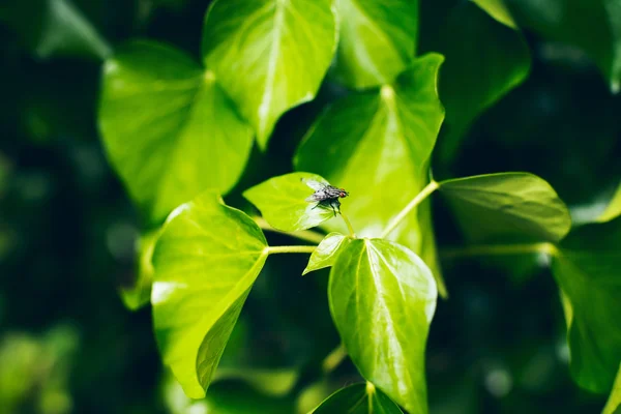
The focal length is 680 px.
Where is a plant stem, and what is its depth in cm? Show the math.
Position in the image: (499, 249)
Endpoints: (440, 253), (556, 247)
Size in the image = √((556 − 440)² + (253 − 247)²) = 116 px
True size ≈ 2.6 cm
Distance = focal length × true size ÷ size in the image = 680 × 2.6 ÷ 116 = 15.2 cm
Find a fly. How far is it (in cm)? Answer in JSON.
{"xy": [325, 195], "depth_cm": 12.3}
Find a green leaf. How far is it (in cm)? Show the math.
Position in the image: (203, 285)
Endpoints: (186, 394), (217, 196)
Size in the image = √((217 − 186)² + (394 − 196)²) = 200 px
True size ≈ 3.7 cm
Distance = focal length × true size ÷ size in the image = 680 × 3.7 ÷ 200 = 12.6 cm
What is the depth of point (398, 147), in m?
0.137
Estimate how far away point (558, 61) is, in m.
0.171
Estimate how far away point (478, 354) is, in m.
0.198
